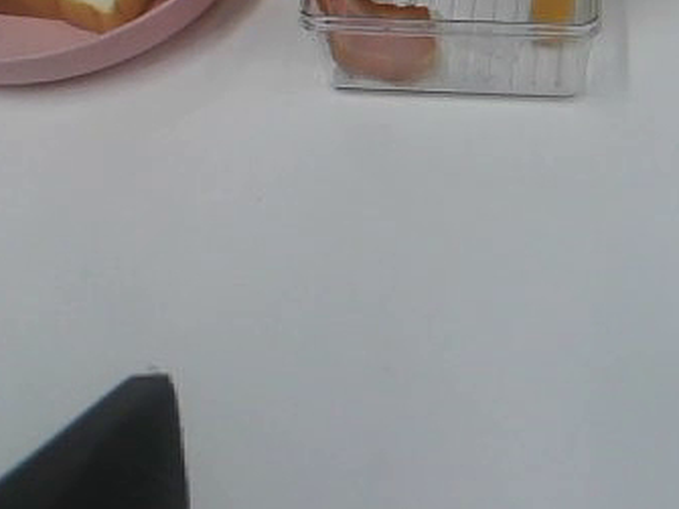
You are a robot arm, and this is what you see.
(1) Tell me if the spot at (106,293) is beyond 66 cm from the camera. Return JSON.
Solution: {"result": false}
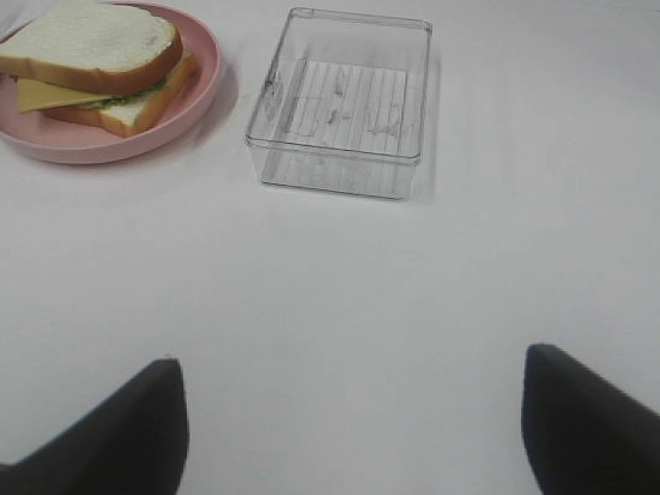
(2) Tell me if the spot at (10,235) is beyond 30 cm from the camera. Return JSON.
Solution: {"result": true}
